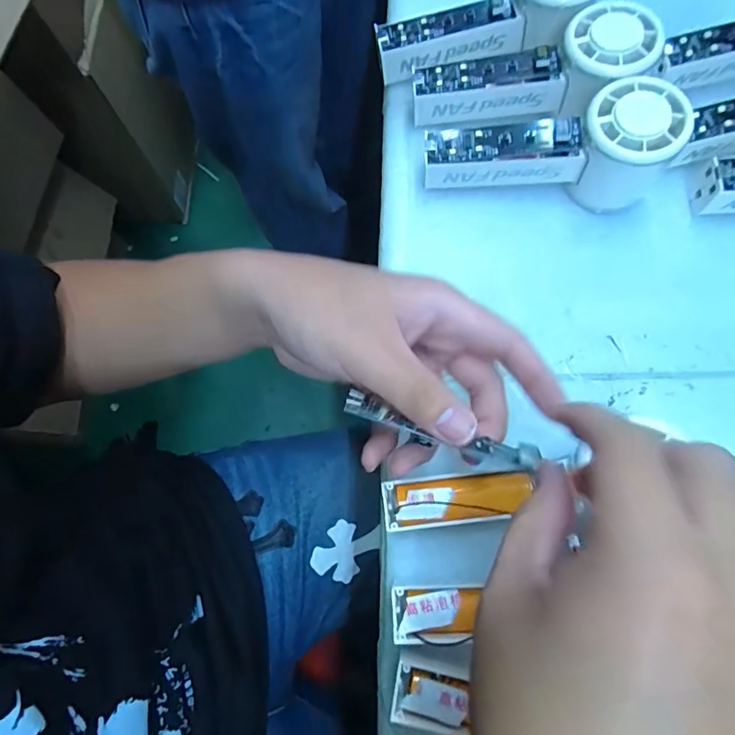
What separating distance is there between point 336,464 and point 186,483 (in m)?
0.14

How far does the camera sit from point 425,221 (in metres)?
0.33

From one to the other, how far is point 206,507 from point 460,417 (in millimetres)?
329

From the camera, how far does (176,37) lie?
1.268ft

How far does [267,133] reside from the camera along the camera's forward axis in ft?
1.71

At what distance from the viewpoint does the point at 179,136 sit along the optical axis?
40.84 inches

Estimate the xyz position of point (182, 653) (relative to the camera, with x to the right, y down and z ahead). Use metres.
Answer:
(-0.137, 0.212, 0.351)

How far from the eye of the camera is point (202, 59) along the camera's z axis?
41.1cm

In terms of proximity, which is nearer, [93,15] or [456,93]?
[456,93]

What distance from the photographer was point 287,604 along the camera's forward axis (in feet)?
1.35

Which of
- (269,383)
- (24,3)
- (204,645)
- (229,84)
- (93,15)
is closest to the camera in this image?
(204,645)

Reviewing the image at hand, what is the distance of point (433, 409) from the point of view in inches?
7.49

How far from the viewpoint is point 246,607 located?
411 millimetres

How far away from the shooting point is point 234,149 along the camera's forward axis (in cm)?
53.7

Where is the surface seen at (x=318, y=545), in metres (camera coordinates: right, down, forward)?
(-0.044, 0.161, 0.427)

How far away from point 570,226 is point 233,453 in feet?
1.22

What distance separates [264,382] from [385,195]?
2.631 ft

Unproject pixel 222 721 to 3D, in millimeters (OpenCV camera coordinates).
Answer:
(-108, 264, 353)

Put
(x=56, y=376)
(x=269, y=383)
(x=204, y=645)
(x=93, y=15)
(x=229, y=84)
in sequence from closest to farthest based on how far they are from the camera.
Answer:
(x=56, y=376)
(x=204, y=645)
(x=229, y=84)
(x=93, y=15)
(x=269, y=383)

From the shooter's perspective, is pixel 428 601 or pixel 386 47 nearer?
pixel 428 601

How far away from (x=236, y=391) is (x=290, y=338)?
36.08 inches

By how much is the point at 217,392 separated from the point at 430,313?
0.97 metres

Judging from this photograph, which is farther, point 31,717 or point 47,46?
point 47,46
